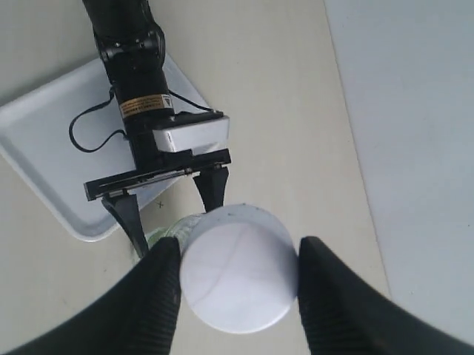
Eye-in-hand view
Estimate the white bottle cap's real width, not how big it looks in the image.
The real-world width of the white bottle cap is close to 3.4 cm.
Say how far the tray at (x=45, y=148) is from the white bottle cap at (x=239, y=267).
Measured in 3D, the distance from the tray to the white bottle cap is 42.2 cm.
